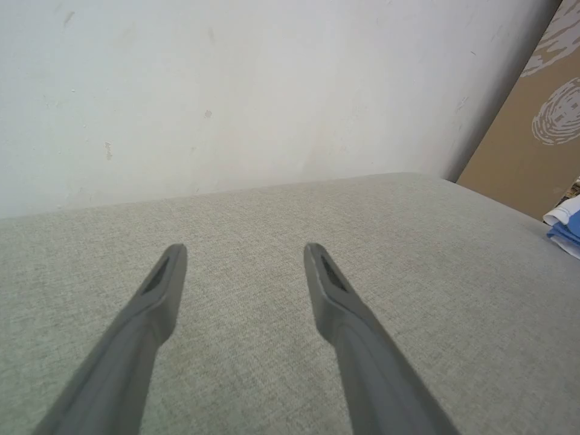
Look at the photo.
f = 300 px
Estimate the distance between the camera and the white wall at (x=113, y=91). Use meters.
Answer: 0.307 m
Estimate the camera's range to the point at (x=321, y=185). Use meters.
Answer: 0.369 m
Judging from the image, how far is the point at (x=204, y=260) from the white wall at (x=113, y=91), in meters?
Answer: 0.248 m
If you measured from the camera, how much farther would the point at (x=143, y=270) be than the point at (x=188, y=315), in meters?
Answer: 0.021 m
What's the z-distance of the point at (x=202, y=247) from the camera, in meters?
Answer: 0.196 m
